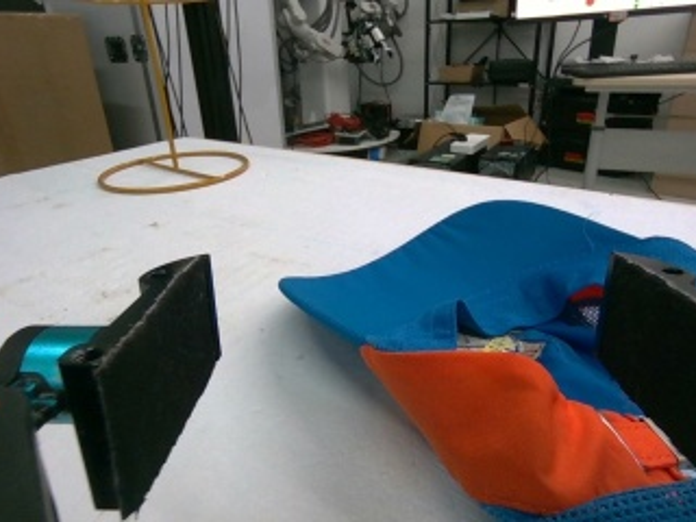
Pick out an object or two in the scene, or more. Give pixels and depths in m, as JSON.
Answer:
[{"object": "cap", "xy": [536, 327], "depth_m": 0.222}]

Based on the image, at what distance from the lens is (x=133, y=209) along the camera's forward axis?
419 millimetres

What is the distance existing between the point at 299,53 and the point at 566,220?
307.0cm

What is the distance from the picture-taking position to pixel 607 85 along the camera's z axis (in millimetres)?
1237

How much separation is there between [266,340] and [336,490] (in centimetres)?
9.2

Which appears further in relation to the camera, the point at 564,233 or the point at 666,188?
the point at 666,188

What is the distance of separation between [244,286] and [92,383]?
0.729 feet

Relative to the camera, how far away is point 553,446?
0.11m

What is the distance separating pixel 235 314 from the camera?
253 millimetres

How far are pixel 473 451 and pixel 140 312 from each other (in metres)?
0.09

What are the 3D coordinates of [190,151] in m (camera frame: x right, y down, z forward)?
(-0.209, -0.146, 0.629)

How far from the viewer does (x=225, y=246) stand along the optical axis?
33.6 cm

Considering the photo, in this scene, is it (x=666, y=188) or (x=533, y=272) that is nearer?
(x=533, y=272)

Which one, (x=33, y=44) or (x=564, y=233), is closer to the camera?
(x=564, y=233)

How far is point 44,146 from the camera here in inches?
68.69

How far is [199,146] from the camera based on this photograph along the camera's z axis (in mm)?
646

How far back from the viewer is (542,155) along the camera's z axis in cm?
272.7

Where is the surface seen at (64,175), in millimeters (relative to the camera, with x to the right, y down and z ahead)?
(-324, -98, 542)
